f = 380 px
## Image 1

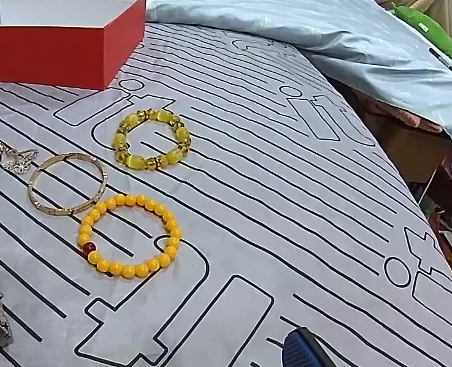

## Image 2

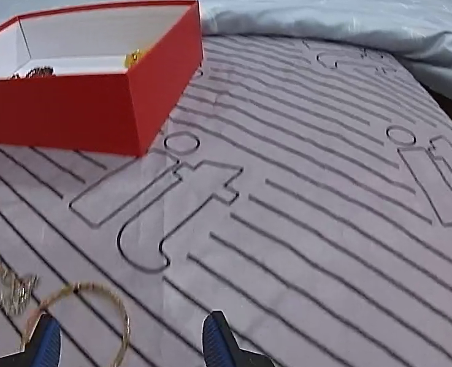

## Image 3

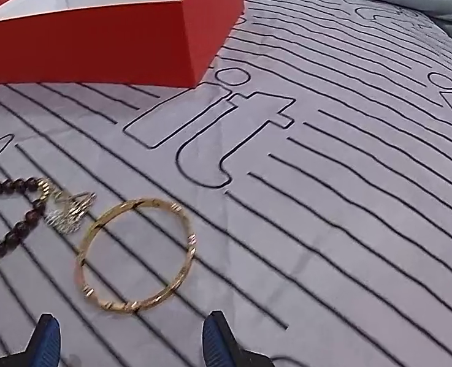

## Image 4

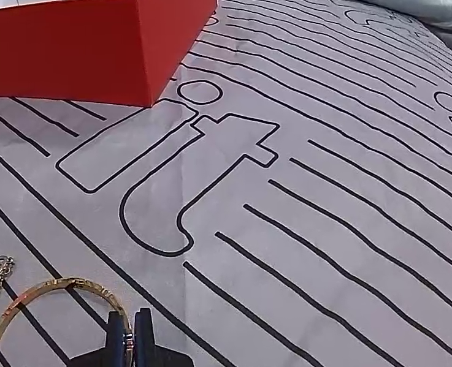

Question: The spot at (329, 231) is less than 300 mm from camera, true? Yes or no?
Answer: Yes

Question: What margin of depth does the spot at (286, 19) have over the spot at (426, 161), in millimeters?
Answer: Roughly 117 mm.

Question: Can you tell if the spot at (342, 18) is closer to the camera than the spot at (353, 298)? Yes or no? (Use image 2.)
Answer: No

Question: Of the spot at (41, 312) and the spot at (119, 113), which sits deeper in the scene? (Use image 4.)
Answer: The farther one is the spot at (119, 113).

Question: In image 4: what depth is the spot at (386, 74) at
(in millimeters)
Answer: Its depth is about 249 mm.

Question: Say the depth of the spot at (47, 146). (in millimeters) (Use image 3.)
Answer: Somewhere near 228 mm.

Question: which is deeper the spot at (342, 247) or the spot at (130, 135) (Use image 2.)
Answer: the spot at (130, 135)

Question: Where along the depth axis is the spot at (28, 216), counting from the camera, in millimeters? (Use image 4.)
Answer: 151 mm.

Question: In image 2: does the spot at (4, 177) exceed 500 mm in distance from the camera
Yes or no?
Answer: No

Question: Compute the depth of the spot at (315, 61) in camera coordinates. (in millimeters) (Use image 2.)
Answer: 383 mm, roughly.

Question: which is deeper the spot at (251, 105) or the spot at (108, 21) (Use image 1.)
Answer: The spot at (108, 21) lies farther out.

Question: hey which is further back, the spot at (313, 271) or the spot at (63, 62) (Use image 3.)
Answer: It's the spot at (63, 62).

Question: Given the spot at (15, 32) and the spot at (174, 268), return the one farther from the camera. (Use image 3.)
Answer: The spot at (15, 32), I'd say.

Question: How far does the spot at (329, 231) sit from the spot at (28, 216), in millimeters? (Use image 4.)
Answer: Straight line: 130 mm.

